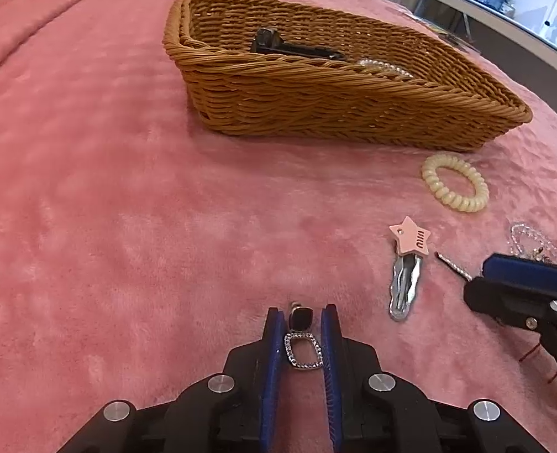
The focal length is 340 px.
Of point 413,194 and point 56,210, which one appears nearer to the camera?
point 56,210

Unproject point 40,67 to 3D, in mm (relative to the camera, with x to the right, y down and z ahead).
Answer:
(-229, -150, 237)

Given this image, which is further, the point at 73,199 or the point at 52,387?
the point at 73,199

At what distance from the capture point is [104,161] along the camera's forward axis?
0.166m

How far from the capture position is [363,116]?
0.204 metres

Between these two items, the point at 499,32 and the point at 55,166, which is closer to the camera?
the point at 55,166

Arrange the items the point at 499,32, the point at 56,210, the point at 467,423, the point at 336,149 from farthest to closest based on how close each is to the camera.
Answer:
1. the point at 499,32
2. the point at 336,149
3. the point at 56,210
4. the point at 467,423

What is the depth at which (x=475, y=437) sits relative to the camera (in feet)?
0.173

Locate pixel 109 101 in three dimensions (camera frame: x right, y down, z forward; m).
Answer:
(-0.121, -0.088, 0.209)

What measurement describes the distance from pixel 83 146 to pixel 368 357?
7.21 inches

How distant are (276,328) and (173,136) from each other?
13.6cm

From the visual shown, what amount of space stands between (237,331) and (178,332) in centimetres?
2.2

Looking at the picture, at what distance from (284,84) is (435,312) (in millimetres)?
132

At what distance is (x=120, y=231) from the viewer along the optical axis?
5.44 inches

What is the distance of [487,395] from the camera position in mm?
112

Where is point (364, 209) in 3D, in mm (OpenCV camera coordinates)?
(46, -9, 179)

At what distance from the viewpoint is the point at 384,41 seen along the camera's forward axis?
0.321m

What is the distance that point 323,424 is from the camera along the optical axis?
0.325 ft

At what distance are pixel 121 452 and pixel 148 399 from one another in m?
0.045

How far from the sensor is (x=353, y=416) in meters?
0.068

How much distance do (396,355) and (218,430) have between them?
8.3cm

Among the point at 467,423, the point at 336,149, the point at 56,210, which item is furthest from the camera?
the point at 336,149

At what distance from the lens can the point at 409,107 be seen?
0.196 meters
